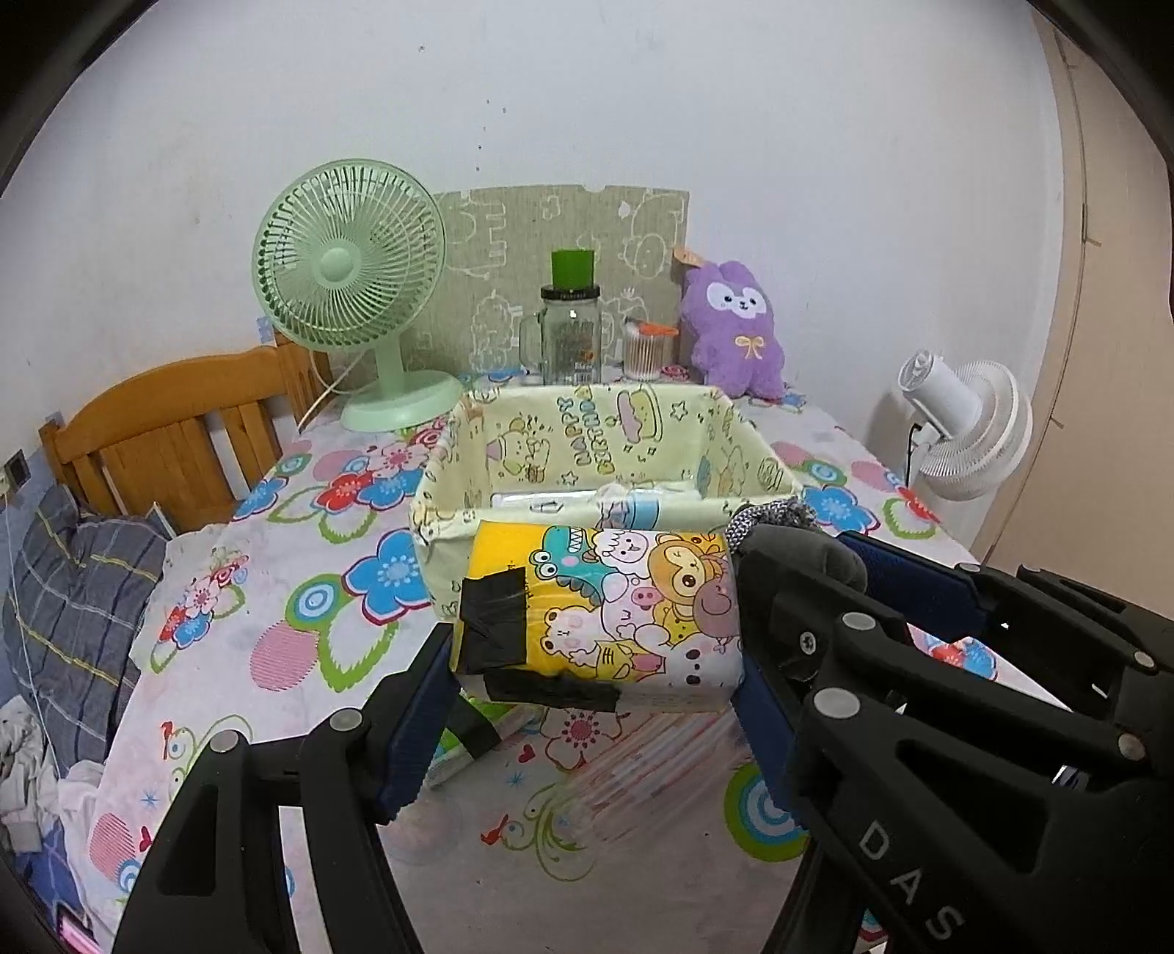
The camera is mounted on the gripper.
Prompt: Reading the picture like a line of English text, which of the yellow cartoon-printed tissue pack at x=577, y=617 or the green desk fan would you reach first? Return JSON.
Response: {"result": "the green desk fan"}

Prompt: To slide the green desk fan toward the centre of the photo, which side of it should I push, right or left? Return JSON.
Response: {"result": "left"}

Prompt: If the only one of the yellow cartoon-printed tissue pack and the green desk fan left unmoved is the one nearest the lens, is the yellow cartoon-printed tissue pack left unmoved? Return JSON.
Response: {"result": "yes"}

